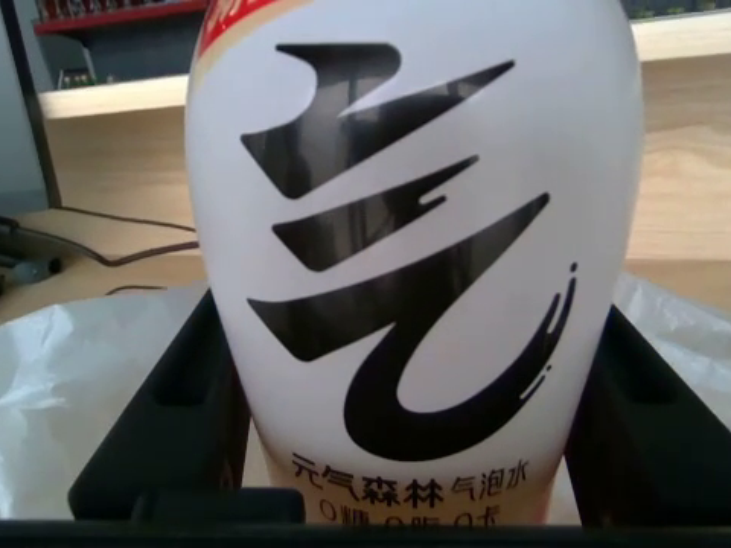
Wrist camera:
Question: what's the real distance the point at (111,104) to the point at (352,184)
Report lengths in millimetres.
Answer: ~392 mm

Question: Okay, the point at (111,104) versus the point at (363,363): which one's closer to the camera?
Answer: The point at (363,363)

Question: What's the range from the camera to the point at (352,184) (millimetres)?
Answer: ~59 mm

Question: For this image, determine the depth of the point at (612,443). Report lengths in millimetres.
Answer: ~78 mm

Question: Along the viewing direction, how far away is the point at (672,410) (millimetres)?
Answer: ~77 mm

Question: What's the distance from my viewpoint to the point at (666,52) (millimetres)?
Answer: ~287 mm

